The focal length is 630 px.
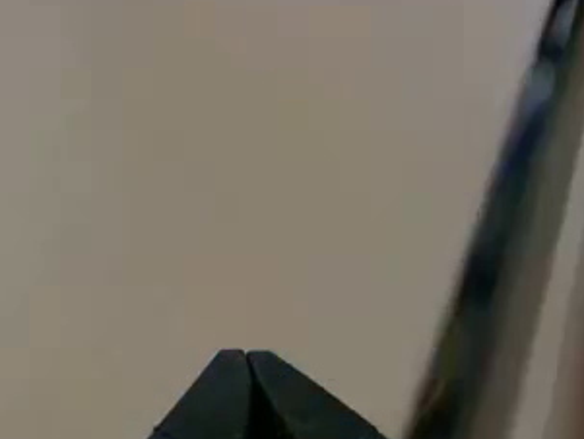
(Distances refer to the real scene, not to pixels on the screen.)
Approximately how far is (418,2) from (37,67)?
181mm

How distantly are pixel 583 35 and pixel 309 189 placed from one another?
19.7cm

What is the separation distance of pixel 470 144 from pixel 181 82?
4.46 inches

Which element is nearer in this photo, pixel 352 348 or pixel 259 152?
pixel 352 348

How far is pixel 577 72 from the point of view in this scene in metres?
0.32

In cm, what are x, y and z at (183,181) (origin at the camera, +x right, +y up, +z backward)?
(-3.5, 1.2, -19.8)

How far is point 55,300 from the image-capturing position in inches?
6.25

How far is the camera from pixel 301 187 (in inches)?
8.41

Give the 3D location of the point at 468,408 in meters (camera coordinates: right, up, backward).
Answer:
(0.052, -0.057, -0.194)

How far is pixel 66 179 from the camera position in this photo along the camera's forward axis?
184 millimetres

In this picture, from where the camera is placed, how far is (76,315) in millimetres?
158

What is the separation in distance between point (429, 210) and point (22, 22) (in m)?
0.16

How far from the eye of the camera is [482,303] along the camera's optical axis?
0.700 ft

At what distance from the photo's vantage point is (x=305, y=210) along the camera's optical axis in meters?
0.21

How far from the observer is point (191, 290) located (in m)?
0.17

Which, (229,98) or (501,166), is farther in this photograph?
(501,166)

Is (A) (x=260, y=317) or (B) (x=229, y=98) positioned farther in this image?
(B) (x=229, y=98)

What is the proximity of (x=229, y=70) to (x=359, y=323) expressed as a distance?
10.8cm

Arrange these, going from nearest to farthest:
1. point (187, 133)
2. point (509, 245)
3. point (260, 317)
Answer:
point (260, 317) → point (187, 133) → point (509, 245)

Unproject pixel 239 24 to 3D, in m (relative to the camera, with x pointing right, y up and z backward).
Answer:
(-0.022, 0.078, -0.258)

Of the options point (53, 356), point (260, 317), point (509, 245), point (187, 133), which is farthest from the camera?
point (509, 245)

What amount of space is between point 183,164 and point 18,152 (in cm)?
5.2

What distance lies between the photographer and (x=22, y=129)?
0.19 m
